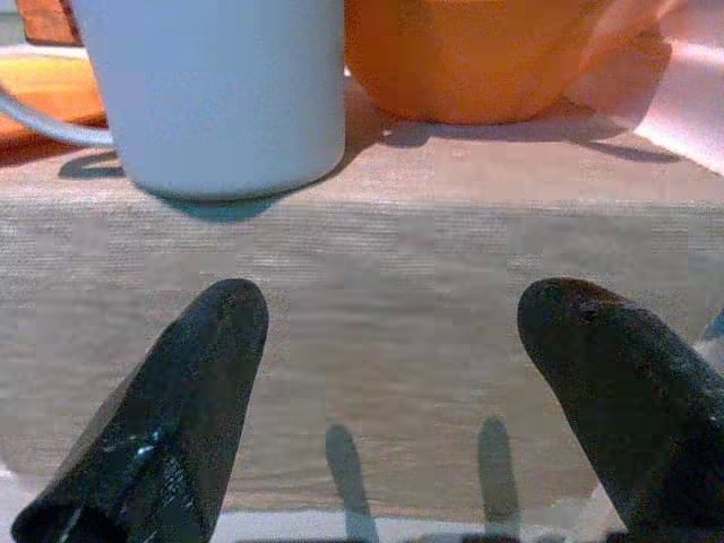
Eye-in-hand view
Pick the farther one: pixel (x=634, y=25) or pixel (x=566, y=396).
[1] pixel (x=566, y=396)
[2] pixel (x=634, y=25)
[2] pixel (x=634, y=25)
So how far away from us is pixel (x=669, y=134) in this picture?
[1] 0.784 m
[2] 0.086 m
[3] 0.375 m
[4] 0.179 m
[4] 0.179 m
In this image, is pixel (x=413, y=18) over 0.081 m away from the camera?
[1] Yes
[2] No
[1] Yes
What depth would a depth sensor at the camera report for pixel (x=375, y=272)?
[1] 0.093 m
[2] 0.144 m
[2] 0.144 m
Estimate the distance that separates pixel (x=111, y=179) and pixel (x=622, y=488).
[1] 0.655 m
[2] 0.153 m
[3] 0.074 m
[4] 0.317 m
[2] 0.153 m
How much more distant than pixel (x=622, y=488) is pixel (x=111, y=179)?
[1] 0.071 m
[2] 0.038 m
[3] 0.011 m
[4] 0.020 m
[1] 0.071 m
